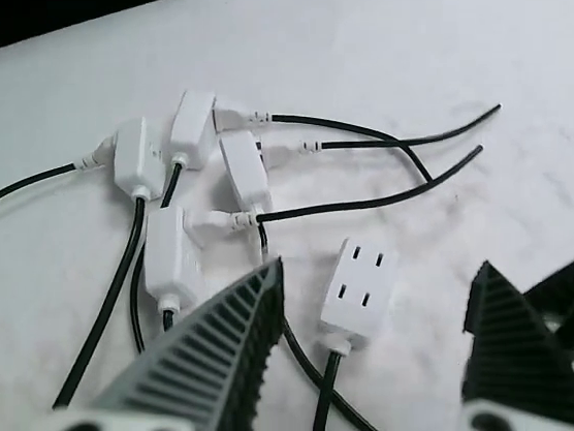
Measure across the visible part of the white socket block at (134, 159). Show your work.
True size: about 2.8 cm
Edges: (114, 159), (162, 159)
Size in the image = 162 - 114 = 48 px
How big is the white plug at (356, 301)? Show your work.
True size: about 5.3 cm
Edges: (341, 353), (373, 246)
Size in the image = sqrt((373 - 341)^2 + (353 - 246)^2) = 112 px
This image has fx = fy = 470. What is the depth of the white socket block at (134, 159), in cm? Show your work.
Distance = focal length * true size / size in the image = 470 * 2.8 / 48 = 27.4 cm
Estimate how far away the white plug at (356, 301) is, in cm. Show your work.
Distance = focal length * true size / size in the image = 470 * 5.3 / 112 = 22.2 cm
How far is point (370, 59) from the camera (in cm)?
35.3
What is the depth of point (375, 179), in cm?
28.5
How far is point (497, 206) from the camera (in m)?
0.26
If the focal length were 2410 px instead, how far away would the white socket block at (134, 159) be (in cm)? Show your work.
Distance = focal length * true size / size in the image = 2410 * 2.8 / 48 = 140.6 cm
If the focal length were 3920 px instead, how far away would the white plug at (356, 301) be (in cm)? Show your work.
Distance = focal length * true size / size in the image = 3920 * 5.3 / 112 = 185.5 cm
